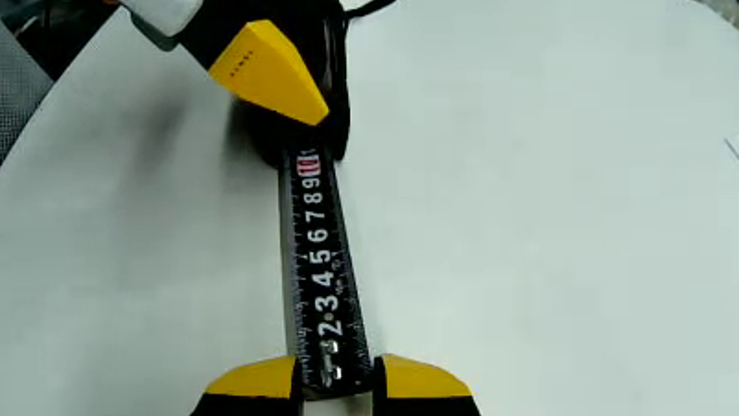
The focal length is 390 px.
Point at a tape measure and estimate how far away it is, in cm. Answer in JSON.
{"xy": [328, 345], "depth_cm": 11.3}
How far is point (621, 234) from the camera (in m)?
0.160
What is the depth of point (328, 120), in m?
0.182
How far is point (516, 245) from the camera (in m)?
0.161
